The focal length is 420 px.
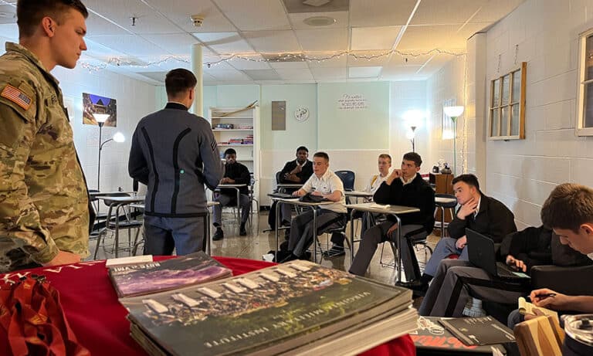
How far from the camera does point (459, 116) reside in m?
5.84

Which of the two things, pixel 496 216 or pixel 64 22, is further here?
pixel 496 216

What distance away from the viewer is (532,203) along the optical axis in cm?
387

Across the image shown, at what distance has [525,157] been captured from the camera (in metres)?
3.98

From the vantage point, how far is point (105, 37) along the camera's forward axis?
17.2 ft

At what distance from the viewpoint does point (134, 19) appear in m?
4.54

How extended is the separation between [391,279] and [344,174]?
436cm

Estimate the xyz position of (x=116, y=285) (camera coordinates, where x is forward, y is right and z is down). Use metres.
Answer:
(0.66, -0.28, 0.17)

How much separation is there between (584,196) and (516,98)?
287 centimetres

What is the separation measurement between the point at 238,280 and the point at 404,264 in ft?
11.2

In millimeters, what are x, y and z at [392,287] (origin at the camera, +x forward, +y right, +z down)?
(552, 126, 143)

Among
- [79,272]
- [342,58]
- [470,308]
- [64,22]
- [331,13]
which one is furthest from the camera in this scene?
[342,58]

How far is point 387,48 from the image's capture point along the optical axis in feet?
19.4

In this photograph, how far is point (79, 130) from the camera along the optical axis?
6539 mm

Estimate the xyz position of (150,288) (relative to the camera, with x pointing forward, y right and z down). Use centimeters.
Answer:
(62, -22, 16)

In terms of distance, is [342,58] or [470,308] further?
[342,58]

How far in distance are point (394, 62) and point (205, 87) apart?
13.9 ft

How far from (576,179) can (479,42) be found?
2.56 metres

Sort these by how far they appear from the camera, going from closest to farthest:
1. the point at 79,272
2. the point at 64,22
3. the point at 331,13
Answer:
the point at 79,272 < the point at 64,22 < the point at 331,13

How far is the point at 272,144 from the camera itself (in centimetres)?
908

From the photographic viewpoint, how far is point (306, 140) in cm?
900

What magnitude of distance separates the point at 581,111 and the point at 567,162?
45cm

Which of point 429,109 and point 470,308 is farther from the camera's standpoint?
point 429,109
